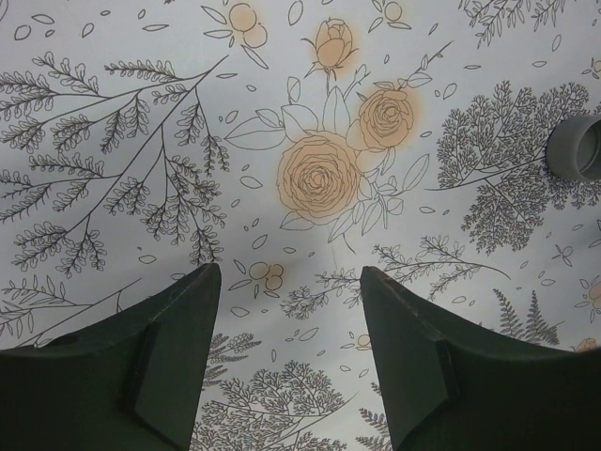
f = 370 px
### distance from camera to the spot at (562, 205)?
0.204 metres, roughly.

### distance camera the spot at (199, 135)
It's about 0.152 metres away.

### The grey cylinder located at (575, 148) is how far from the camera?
The camera is 0.176 metres from the grey cylinder located at (575, 148).

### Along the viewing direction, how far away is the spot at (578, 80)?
Its depth is about 0.184 metres.

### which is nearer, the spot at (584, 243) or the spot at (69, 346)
The spot at (69, 346) is nearer.

